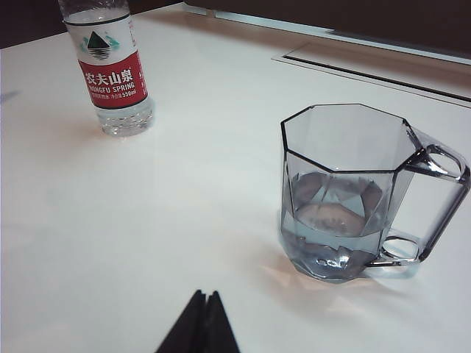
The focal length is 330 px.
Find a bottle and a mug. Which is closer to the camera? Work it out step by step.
Bottle: at (110, 66), depth ≈ 35.2 cm
Mug: at (346, 191), depth ≈ 18.4 cm
Depths: 18.4 < 35.2
Closer: mug
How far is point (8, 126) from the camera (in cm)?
43.4
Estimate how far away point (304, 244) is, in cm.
23.5
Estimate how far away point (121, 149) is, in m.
0.384
